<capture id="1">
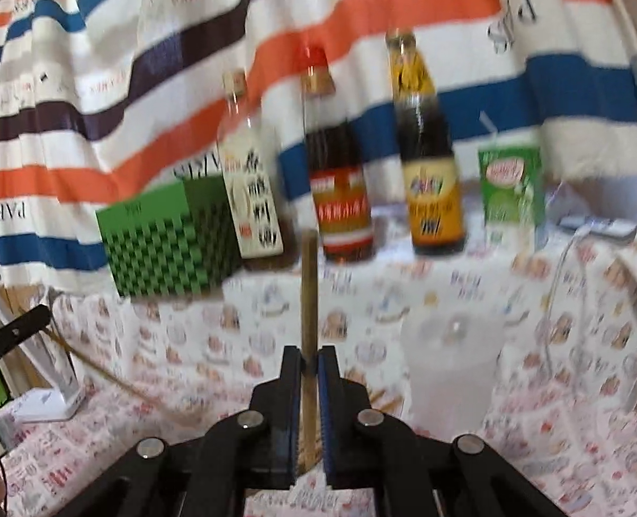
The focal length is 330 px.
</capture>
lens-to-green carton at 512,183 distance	11 inches
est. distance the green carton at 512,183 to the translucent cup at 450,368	8 inches
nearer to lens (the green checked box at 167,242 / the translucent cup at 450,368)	the translucent cup
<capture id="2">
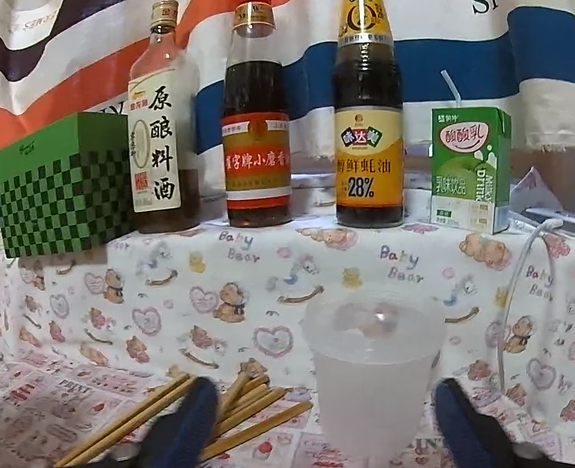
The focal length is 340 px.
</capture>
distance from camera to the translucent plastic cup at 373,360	7 inches
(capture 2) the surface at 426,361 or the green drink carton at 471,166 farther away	the green drink carton at 471,166
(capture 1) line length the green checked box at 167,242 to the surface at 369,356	11 inches
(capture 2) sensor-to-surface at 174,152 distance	12 inches
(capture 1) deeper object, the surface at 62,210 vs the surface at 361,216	the surface at 62,210
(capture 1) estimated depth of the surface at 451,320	12 inches
